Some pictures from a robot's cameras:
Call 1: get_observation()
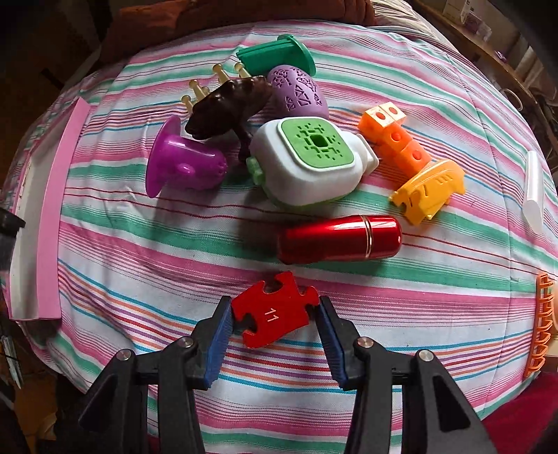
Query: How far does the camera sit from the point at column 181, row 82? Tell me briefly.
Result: The point at column 181, row 82 sits about 7.1 in away.
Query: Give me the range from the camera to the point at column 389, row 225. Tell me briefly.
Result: 4.3 in from the camera.
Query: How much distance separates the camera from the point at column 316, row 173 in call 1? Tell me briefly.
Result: The camera is 3.9 in from the point at column 316, row 173 in call 1.
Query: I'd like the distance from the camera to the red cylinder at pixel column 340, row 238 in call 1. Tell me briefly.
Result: 4.4 in from the camera.
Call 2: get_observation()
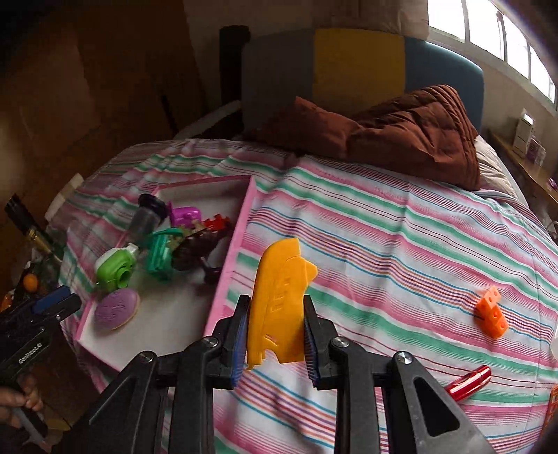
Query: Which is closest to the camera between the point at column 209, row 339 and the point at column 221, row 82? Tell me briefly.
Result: the point at column 209, row 339
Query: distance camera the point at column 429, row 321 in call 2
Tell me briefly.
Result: Somewhere near 6.9 in.
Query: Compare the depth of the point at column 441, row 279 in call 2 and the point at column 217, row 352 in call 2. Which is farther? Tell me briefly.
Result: The point at column 441, row 279 in call 2 is farther.
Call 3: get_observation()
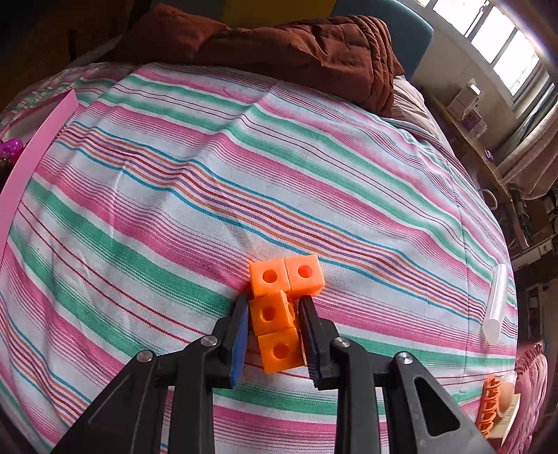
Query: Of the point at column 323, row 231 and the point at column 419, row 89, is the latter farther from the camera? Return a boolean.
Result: True
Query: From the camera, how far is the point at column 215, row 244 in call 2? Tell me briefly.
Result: Roughly 9.0 in.
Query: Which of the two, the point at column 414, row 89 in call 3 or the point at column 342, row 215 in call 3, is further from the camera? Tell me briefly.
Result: That's the point at column 414, row 89 in call 3.
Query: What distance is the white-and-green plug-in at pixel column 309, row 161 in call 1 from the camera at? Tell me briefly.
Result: Roughly 3.8 in from the viewpoint.
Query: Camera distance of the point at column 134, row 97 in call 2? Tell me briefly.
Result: Estimated at 29.9 in.
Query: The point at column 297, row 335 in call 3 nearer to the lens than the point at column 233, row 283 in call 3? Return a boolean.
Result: True
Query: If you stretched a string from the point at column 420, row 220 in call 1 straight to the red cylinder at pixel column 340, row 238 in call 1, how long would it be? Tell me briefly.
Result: About 2.8 in.
